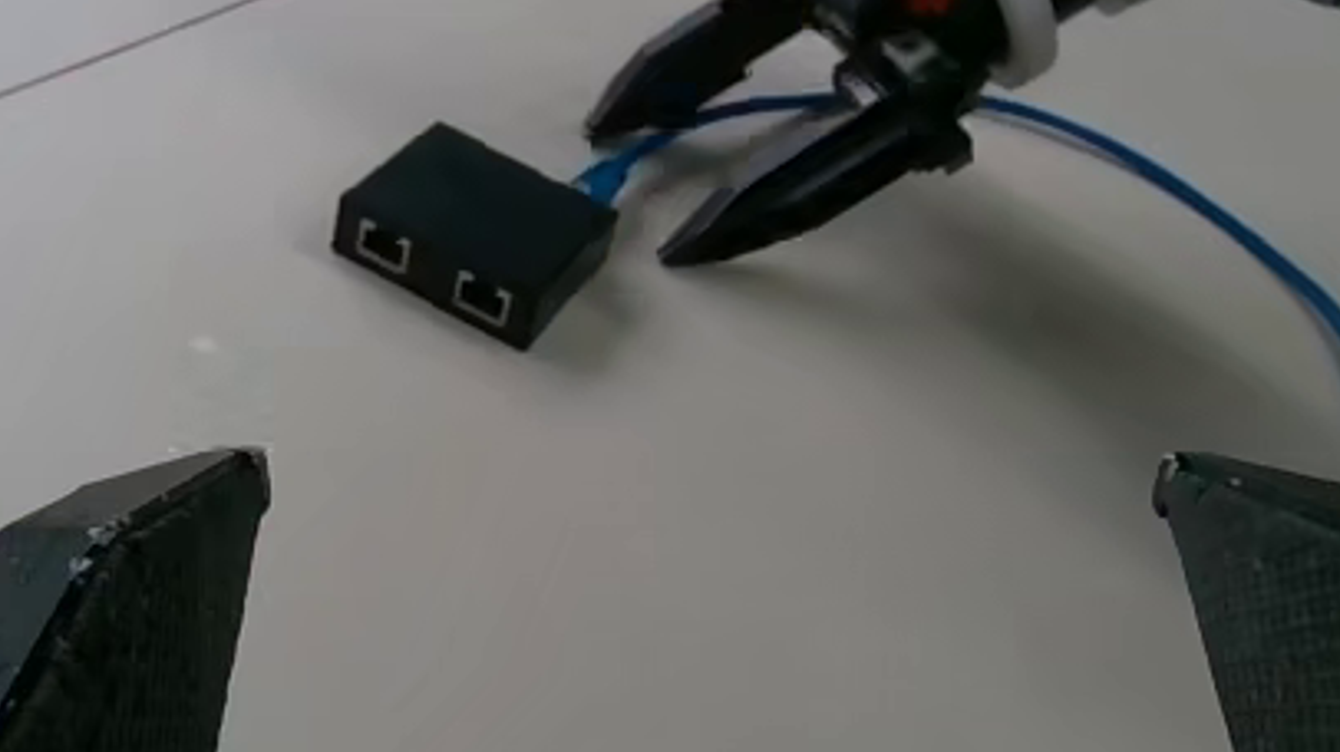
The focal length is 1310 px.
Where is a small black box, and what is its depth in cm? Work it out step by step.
Location: (483, 235)
Edges: (371, 175), (580, 288)
Span in pixels = √((580 - 371)² + (288 - 175)²) = 238 px
Actual span ≈ 5.8 cm
Depth = focal length × actual span / span in pixels = 1310 × 5.8 / 238 = 31.9 cm
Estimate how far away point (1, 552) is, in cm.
7.5
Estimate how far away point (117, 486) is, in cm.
9.0
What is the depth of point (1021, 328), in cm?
36.7
